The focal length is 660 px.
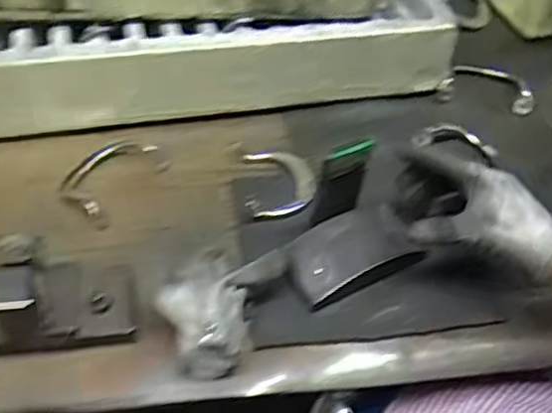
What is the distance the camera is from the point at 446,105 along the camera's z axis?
0.742 m

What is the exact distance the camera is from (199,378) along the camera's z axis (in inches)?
19.37

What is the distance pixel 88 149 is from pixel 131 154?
0.174 feet

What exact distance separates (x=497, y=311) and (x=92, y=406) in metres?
0.332

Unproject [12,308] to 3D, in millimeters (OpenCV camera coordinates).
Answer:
(-176, 68, 446)

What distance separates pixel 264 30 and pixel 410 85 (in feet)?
0.597

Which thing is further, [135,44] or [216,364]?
[135,44]

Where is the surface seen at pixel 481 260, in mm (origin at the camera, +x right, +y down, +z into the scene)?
(186, 49, 593)

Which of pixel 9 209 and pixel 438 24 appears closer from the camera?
pixel 9 209

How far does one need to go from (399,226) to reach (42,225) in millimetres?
310

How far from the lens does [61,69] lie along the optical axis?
23.61 inches

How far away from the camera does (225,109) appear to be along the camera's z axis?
68.1cm

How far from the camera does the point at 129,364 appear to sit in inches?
19.77

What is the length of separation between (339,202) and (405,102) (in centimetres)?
21.8

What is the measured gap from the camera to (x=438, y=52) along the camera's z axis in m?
0.696

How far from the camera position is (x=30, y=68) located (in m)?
0.589

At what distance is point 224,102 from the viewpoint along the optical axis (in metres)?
0.672

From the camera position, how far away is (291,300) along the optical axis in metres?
0.536

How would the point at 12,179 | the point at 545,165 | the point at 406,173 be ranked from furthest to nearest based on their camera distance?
the point at 545,165 → the point at 12,179 → the point at 406,173

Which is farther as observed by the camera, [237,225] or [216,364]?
[237,225]

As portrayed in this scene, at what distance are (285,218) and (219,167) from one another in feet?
0.310

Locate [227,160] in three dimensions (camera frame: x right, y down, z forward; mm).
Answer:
(-47, -45, 644)

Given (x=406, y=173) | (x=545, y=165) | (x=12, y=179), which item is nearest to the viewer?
(x=406, y=173)
